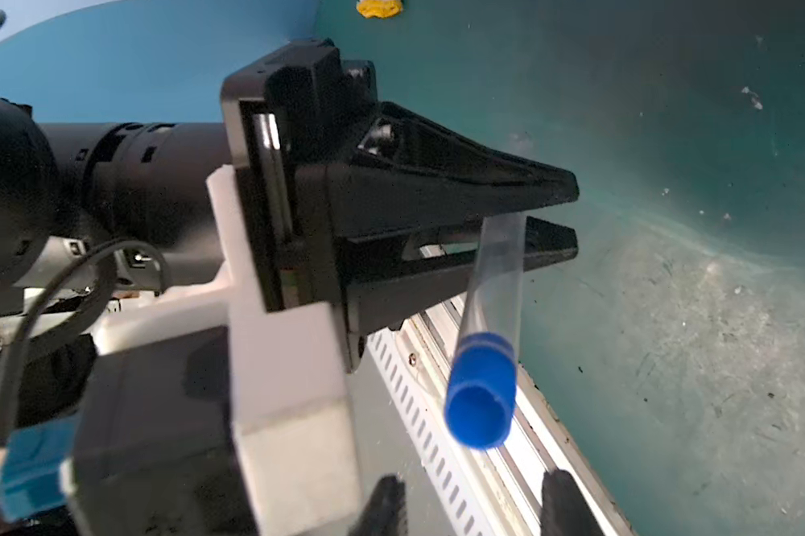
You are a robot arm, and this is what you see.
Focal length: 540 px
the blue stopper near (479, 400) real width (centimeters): 1.3
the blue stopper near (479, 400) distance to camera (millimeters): 106
